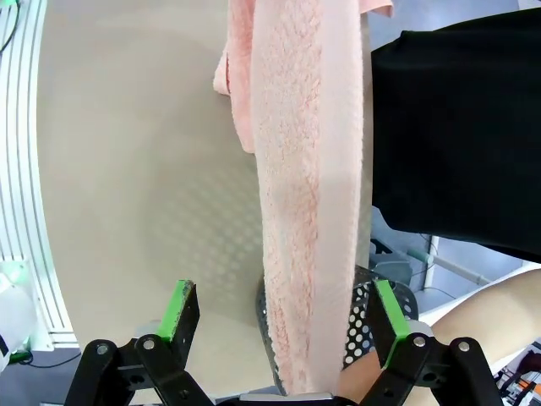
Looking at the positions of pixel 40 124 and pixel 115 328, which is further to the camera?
pixel 115 328

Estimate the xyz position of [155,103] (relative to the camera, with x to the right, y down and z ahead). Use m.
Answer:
(-0.179, -0.162, 0.431)

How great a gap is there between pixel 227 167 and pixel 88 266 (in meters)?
0.290

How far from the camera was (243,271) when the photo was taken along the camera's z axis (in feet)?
1.733

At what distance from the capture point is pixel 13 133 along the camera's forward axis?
1.527ft

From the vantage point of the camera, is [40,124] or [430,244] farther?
[430,244]

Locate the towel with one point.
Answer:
(308, 211)

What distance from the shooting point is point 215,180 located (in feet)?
1.583

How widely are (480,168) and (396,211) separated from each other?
0.235m

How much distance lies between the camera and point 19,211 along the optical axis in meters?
0.500

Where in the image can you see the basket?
[362,320]

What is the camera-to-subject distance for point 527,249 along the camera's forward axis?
0.348m

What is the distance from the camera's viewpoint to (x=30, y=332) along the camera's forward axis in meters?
0.519

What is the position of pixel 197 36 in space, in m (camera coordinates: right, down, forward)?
(-0.119, -0.274, 0.427)

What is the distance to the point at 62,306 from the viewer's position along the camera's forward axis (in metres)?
0.566

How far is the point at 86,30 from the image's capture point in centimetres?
36.7

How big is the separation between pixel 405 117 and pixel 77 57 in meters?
0.566

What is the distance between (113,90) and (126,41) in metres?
0.084

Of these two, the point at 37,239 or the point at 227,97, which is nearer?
the point at 227,97
